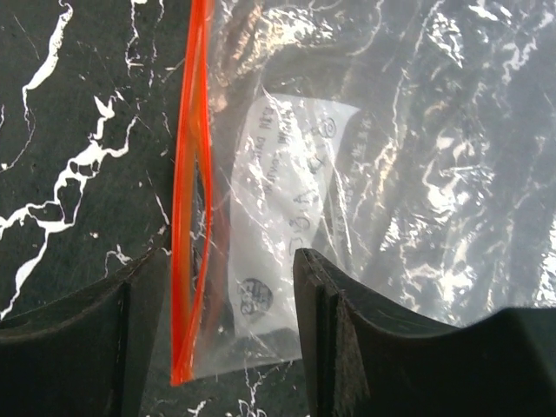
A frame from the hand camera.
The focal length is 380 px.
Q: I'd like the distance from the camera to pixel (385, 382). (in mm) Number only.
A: 58
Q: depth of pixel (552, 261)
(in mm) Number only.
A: 233
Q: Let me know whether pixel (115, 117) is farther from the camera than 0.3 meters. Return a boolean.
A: false
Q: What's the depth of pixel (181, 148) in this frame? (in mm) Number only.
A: 201
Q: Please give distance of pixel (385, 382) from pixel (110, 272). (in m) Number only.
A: 0.188
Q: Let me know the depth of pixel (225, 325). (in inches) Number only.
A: 8.7
